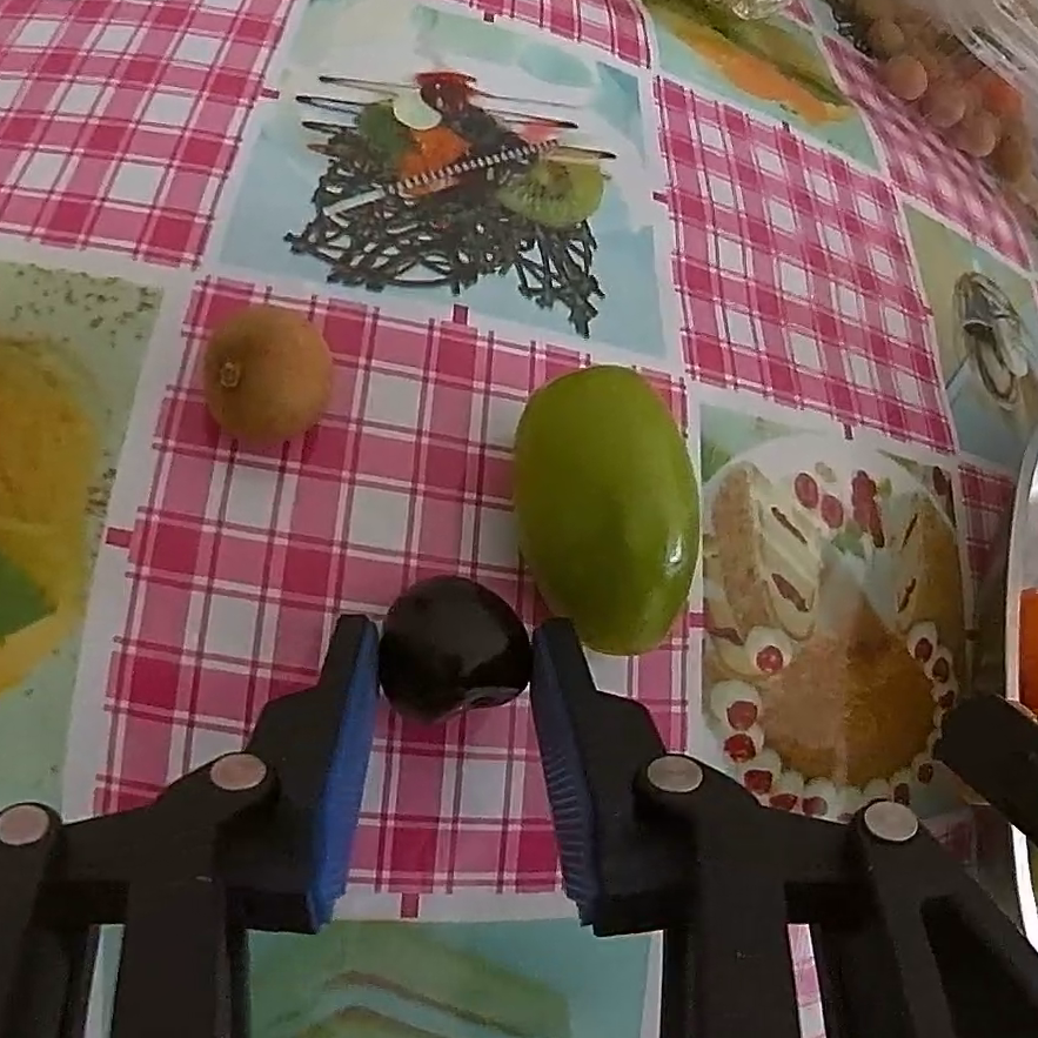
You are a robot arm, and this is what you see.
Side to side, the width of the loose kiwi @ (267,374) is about 1.0 in.
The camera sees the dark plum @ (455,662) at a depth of 4.6 in.
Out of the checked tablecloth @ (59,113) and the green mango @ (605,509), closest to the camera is the green mango.
